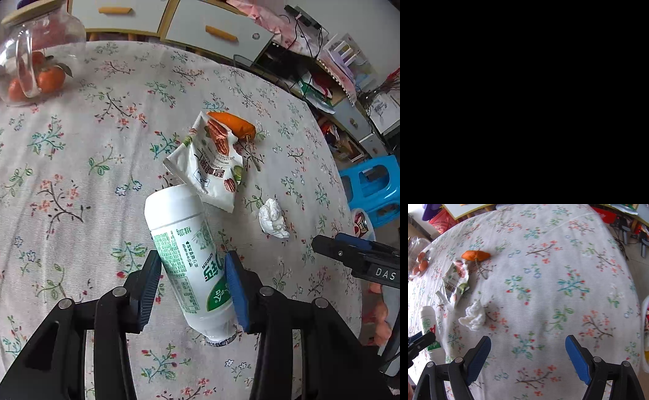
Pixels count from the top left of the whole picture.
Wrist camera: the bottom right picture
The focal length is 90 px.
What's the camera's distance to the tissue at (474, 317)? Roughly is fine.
14 centimeters.
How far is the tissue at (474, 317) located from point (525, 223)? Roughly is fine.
22 centimeters.
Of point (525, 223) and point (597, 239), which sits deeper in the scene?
Point (525, 223).
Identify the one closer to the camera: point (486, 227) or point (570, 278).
Point (570, 278).
